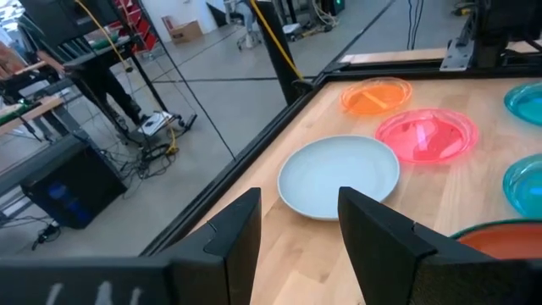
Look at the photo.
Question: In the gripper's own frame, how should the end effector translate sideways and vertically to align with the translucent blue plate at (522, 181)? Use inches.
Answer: 12.6 in to the right, then 4.0 in down

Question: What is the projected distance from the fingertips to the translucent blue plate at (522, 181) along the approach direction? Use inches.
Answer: Approximately 9.2 in

